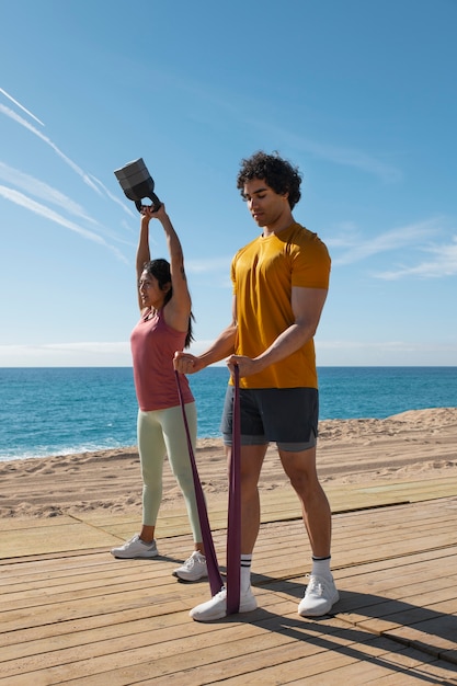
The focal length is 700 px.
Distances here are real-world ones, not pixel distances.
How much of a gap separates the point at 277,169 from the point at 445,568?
2046 mm

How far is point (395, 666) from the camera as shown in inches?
87.3

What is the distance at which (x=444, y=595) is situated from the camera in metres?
2.94

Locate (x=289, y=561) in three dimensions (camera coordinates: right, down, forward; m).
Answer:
(0.31, 1.09, 3.46)

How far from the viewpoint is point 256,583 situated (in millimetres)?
3109

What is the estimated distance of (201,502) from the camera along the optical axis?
281 centimetres

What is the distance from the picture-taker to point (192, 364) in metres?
2.77

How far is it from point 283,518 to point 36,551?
5.11ft

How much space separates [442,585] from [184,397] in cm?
144

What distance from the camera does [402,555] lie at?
3.56 metres

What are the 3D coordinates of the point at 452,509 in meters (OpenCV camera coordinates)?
(1.51, 1.12, 4.69)

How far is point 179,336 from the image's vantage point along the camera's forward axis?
3.47 m

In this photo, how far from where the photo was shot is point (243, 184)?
110 inches

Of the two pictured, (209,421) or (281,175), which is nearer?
(281,175)

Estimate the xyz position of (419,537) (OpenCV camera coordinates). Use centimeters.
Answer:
(108, 110, 394)

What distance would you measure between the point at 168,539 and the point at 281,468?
4377 millimetres

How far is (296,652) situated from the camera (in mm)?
2312

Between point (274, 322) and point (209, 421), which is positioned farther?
point (209, 421)

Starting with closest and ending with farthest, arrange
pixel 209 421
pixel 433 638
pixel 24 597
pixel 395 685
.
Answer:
pixel 395 685 → pixel 433 638 → pixel 24 597 → pixel 209 421

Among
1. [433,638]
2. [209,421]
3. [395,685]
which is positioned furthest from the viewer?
[209,421]

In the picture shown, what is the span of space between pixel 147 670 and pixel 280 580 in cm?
109

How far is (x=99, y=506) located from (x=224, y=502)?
1.39 m

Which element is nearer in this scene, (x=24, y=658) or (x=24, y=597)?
(x=24, y=658)
